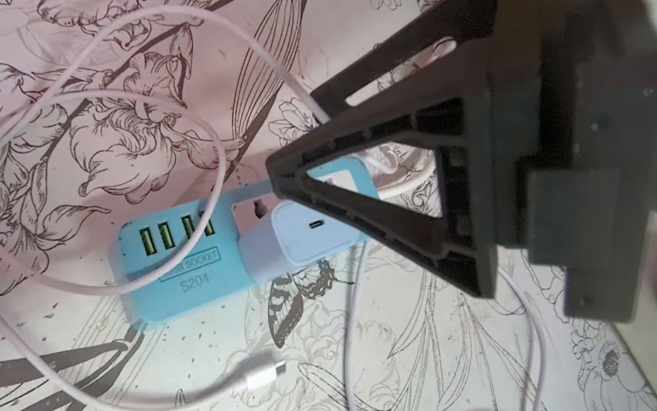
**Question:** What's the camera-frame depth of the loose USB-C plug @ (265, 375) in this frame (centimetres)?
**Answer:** ~23.2cm

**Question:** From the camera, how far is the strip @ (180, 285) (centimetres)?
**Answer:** ~19.1cm

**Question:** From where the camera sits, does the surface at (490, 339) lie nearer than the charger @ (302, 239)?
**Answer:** nope

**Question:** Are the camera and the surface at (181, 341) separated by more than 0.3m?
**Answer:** nope

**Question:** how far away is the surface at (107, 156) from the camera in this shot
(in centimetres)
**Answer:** ~22.1cm

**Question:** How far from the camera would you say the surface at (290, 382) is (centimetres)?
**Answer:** ~23.9cm

